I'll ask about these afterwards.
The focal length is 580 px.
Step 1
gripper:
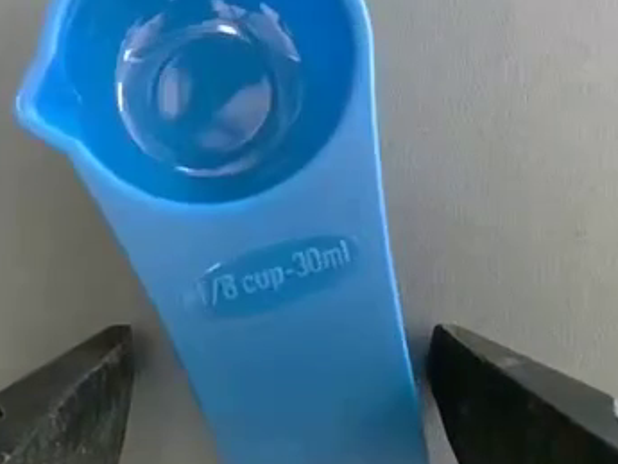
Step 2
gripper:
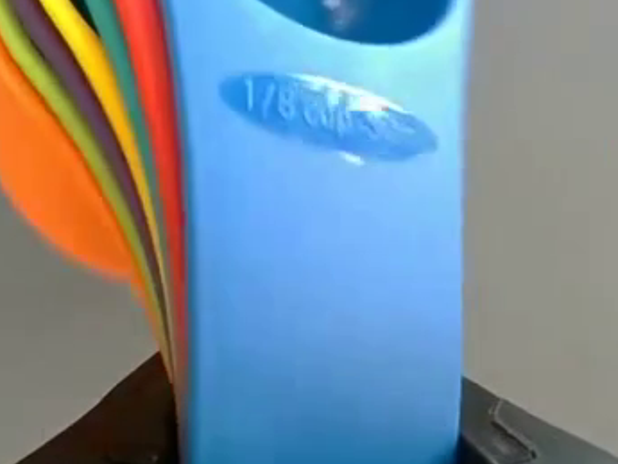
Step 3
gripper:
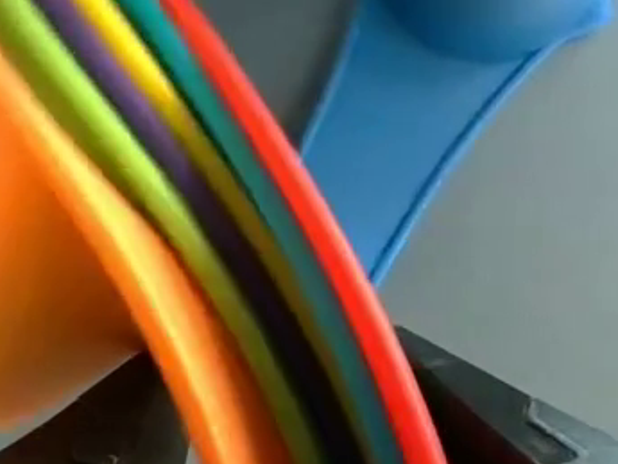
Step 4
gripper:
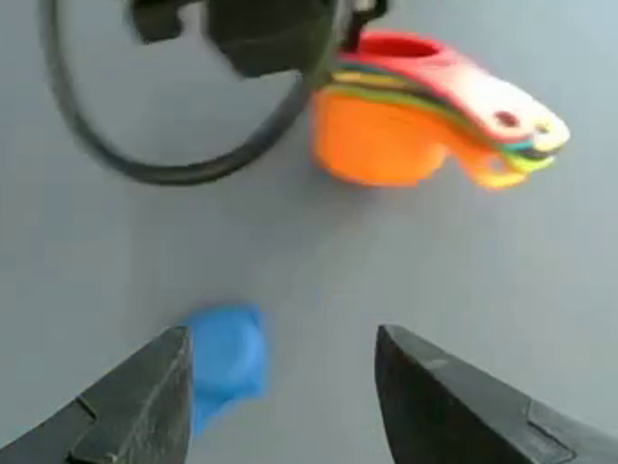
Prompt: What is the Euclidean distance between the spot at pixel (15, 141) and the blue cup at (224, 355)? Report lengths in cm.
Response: 19.7 cm or so.

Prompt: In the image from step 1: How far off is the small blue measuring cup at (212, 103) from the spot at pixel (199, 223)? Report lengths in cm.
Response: Straight line: 2.3 cm.

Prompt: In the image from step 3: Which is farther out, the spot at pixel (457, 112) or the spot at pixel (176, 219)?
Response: The spot at pixel (457, 112), it's more distant.

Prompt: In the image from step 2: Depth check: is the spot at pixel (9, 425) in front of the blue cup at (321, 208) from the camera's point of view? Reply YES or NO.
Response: NO

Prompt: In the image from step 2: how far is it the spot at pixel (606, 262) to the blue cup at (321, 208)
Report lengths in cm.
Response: The distance is about 16.4 cm.

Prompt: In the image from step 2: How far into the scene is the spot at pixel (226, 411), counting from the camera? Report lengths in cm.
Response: Approximately 5.9 cm.

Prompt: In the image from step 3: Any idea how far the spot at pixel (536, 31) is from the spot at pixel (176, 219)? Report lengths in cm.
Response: 11.6 cm

